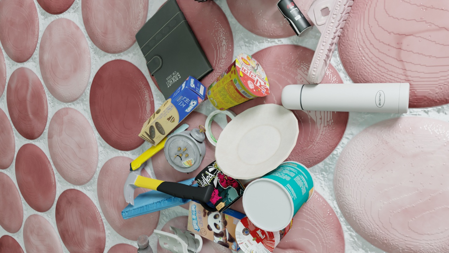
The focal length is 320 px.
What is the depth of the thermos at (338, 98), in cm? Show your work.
Opposite edges: (281, 98), (409, 98)
True size parallel to the image plane ≈ 24.1 cm
Size in pixels = 409 - 281 = 128 px
Depth = focal length × true size / size in pixels = 320 × 24.1 / 128 = 60.2 cm
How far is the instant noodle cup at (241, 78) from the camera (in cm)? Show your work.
Opposite edges: (206, 95), (266, 75)
True size parallel to the image plane ≈ 13.7 cm
Size in pixels = √((266 - 206)² + (95 - 75)²) = 63 px
Depth = focal length × true size / size in pixels = 320 × 13.7 / 63 = 69.6 cm
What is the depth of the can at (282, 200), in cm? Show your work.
Opposite edges: (246, 216), (312, 177)
True size parallel to the image plane ≈ 15.3 cm
Size in pixels = √((312 - 246)² + (216 - 177)²) = 77 px
Depth = focal length × true size / size in pixels = 320 × 15.3 / 77 = 63.6 cm
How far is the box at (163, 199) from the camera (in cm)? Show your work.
Opposite edges: (123, 209), (197, 186)
True size parallel to the image plane ≈ 20.6 cm
Size in pixels = √((197 - 123)² + (209 - 186)²) = 77 px
Depth = focal length × true size / size in pixels = 320 × 20.6 / 77 = 85.6 cm
